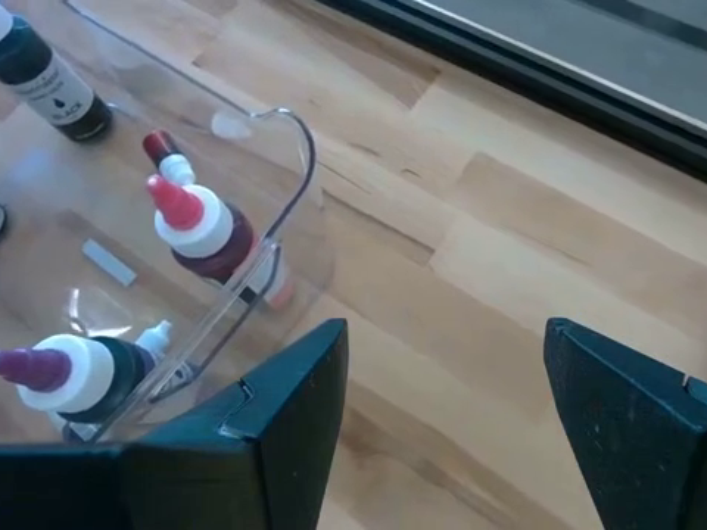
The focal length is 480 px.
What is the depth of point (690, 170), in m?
0.299
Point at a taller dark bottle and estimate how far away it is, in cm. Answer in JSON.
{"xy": [6, 46], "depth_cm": 25.4}
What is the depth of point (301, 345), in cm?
9.0
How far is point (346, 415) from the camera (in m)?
0.258
